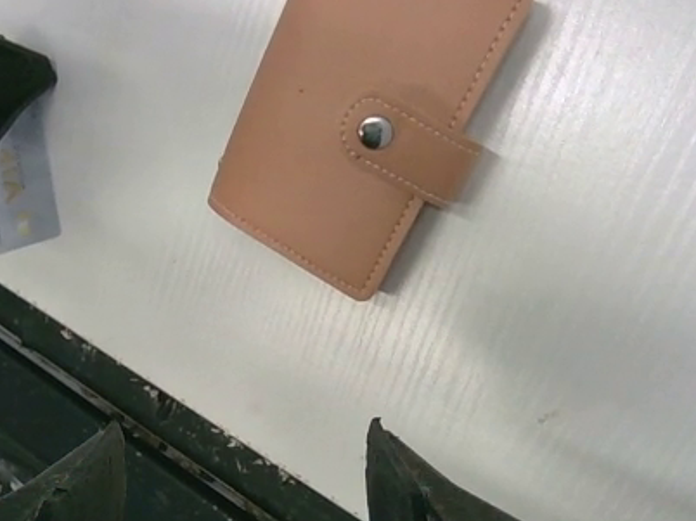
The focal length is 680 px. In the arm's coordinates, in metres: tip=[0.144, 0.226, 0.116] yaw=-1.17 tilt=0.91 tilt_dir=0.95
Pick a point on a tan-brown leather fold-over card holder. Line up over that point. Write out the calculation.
Tan-brown leather fold-over card holder: pixel (395, 32)
Spot straight below the gripper: (422, 379)
Offset right in the image ≈ -0.002 m
Offset up in the image ≈ 0.110 m
Image right, in the arm's axes = (cos(yaw), sin(yaw)) = (cos(-1.17), sin(-1.17)) = (0.390, -0.921)
Image up, in the arm's axes = (-sin(yaw), cos(yaw)) = (0.921, 0.390)
Move = offset right · image right + offset up · image up = -0.002 · (0.390, -0.921) + 0.110 · (0.921, 0.390) = (0.101, 0.045) m
Goal = tip + move = (0.144, 0.226) + (0.101, 0.045) = (0.245, 0.271) m
Length of the move = √(0.101² + 0.045²) = 0.111 m
Lined up before moving (within 0.02 m)? 0.111 ≥ 0.02, so no
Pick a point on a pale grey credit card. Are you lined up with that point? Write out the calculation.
Pale grey credit card: pixel (18, 184)
Spot straight below the gripper: (422, 379)
Offset right in the image ≈ -0.210 m
Offset up in the image ≈ 0.081 m
Image right, in the arm's axes = (cos(yaw), sin(yaw)) = (cos(-1.17), sin(-1.17)) = (0.390, -0.921)
Image up, in the arm's axes = (-sin(yaw), cos(yaw)) = (0.921, 0.390)
Move = offset right · image right + offset up · image up = -0.210 · (0.390, -0.921) + 0.081 · (0.921, 0.390) = (-0.007, 0.225) m
Goal = tip + move = (0.144, 0.226) + (-0.007, 0.225) = (0.137, 0.451) m
Length of the move = √((-0.007)² + 0.225²) = 0.225 m
Lined up (within 0.02 m)? 0.225 ≥ 0.02, so no
